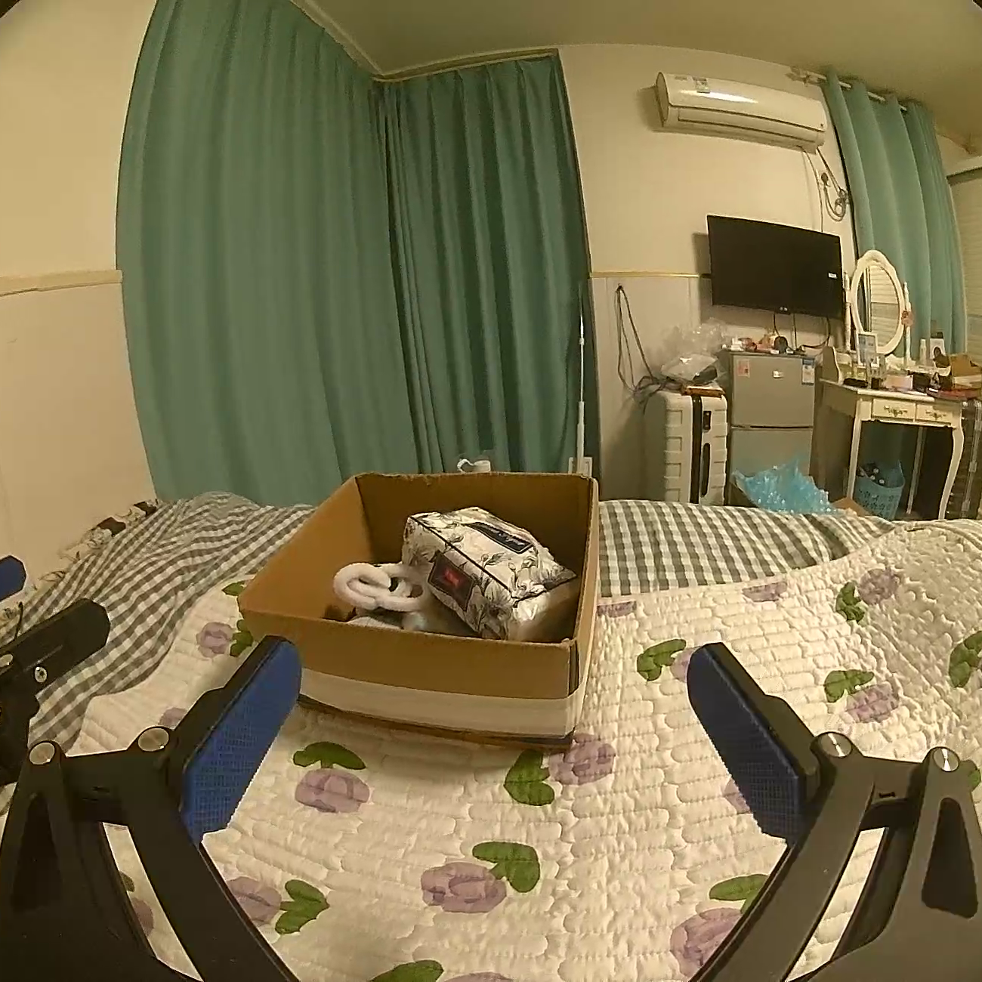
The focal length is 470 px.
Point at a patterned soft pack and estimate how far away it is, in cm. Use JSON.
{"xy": [486, 567], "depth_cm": 29.2}
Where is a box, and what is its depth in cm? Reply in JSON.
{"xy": [486, 690], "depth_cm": 24.4}
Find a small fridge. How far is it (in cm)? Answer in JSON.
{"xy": [770, 390], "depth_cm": 156.2}
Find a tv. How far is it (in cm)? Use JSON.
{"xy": [762, 264], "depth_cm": 163.7}
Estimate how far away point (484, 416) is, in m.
2.253
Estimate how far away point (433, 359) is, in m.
2.161
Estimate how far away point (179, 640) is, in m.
0.364
